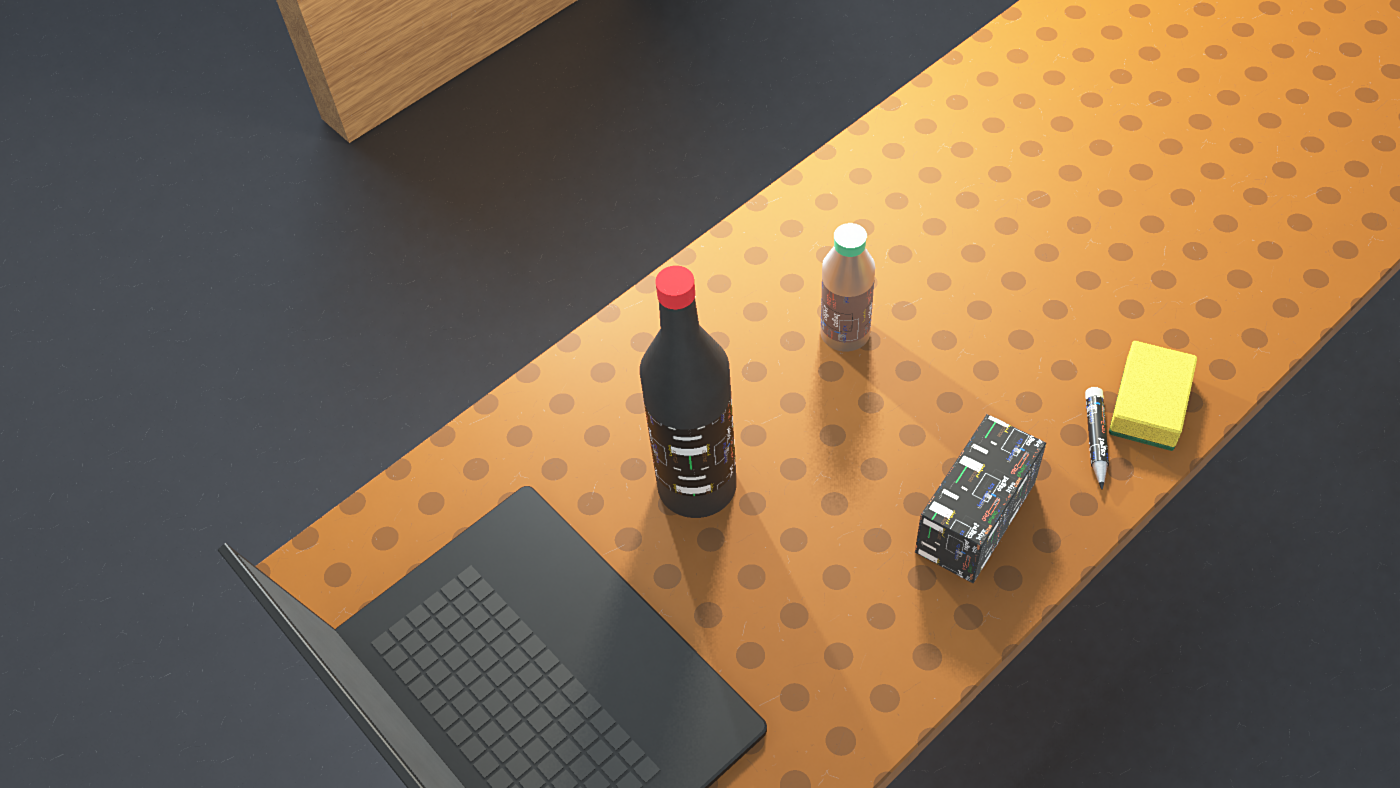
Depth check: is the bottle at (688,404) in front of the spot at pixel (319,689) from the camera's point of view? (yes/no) yes
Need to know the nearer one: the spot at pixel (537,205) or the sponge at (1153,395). the sponge at (1153,395)
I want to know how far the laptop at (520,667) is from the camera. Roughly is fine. 1.2 meters
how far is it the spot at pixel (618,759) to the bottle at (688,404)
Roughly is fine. 0.3 meters
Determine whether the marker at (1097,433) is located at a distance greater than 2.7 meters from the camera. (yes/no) no
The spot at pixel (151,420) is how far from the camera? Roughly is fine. 2.3 meters
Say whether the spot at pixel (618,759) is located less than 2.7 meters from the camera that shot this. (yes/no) yes
